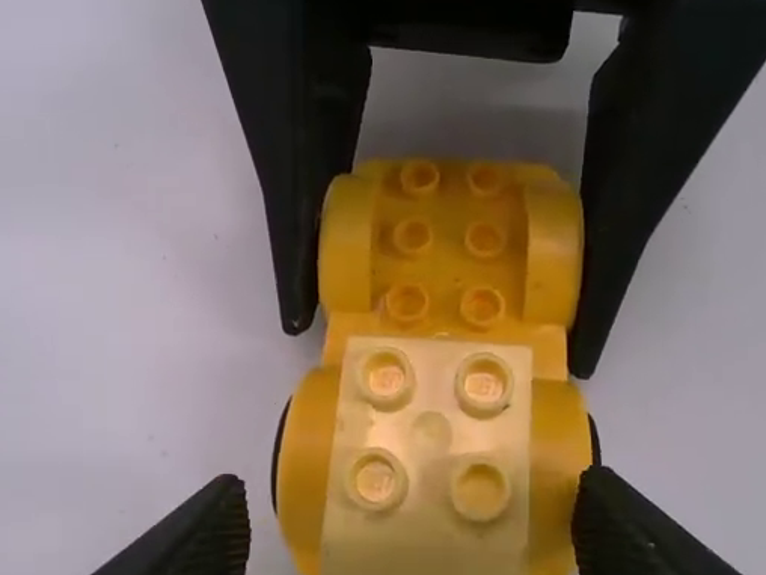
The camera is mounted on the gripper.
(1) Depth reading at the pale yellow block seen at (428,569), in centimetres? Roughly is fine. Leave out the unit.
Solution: 9
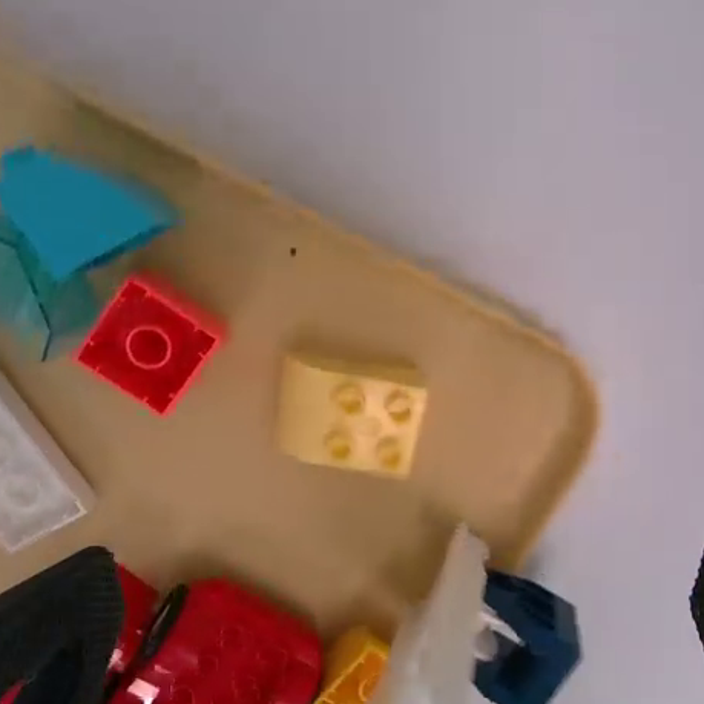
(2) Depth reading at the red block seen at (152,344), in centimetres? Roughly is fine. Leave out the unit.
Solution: 18
